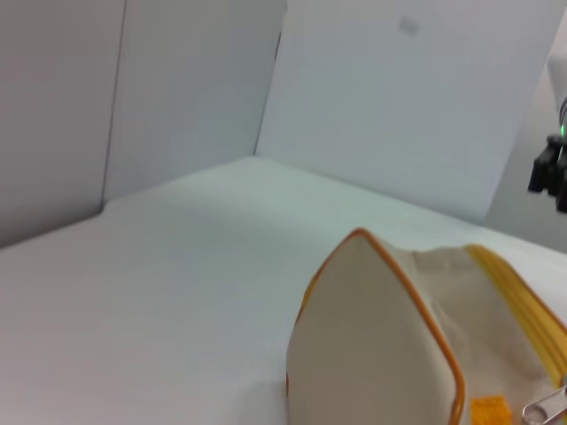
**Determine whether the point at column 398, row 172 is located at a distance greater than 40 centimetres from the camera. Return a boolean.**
True

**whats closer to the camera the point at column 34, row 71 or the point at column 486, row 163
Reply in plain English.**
It's the point at column 34, row 71.

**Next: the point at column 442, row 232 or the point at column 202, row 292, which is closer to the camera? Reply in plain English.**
Going with the point at column 202, row 292.

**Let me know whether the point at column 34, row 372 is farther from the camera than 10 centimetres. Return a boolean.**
True

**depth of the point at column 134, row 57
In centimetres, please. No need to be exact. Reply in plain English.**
Somewhere near 57 centimetres.

